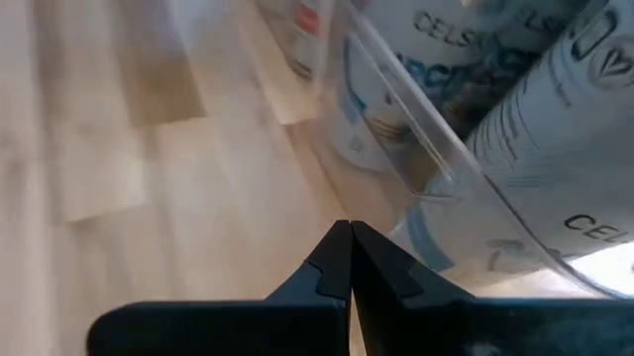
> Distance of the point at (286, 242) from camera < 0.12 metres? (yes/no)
no
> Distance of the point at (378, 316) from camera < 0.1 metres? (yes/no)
yes
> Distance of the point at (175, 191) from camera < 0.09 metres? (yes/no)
no
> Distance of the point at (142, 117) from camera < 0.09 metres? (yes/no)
no
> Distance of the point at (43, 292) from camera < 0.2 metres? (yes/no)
yes
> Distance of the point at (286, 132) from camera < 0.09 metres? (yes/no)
no
